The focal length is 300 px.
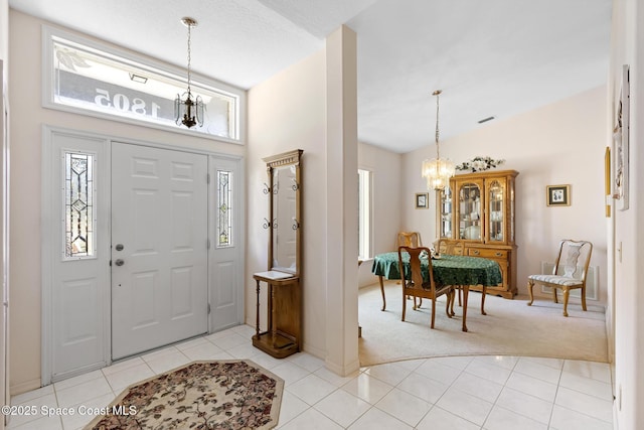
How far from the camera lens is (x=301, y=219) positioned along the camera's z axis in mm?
2994

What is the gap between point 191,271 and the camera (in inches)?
127

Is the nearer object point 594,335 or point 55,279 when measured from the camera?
point 55,279

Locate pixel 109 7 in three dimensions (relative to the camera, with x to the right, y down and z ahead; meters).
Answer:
(-1.65, -1.61, 2.31)

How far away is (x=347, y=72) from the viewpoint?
8.30ft

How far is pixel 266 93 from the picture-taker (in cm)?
346

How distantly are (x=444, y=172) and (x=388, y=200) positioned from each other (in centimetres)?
217

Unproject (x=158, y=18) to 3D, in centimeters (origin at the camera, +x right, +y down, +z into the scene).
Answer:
(-134, -161, 245)

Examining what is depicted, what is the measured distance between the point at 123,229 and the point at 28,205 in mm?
661

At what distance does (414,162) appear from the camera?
20.3 ft

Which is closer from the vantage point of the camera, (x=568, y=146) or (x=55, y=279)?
(x=55, y=279)

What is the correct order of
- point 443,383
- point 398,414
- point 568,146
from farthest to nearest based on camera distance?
1. point 568,146
2. point 443,383
3. point 398,414

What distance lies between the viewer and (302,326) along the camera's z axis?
2973mm

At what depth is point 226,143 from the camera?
3535 millimetres

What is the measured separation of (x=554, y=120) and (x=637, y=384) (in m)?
4.87

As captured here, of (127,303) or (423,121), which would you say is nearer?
(127,303)

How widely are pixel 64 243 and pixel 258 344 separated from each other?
1921 mm

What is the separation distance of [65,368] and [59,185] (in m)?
1.51

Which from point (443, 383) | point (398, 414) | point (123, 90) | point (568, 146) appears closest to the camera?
point (398, 414)

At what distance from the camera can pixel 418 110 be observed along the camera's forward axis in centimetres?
432

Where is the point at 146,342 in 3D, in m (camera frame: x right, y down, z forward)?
(-1.72, 1.25, 2.92)

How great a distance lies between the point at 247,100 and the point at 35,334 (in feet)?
10.0

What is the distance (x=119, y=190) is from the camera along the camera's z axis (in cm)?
276
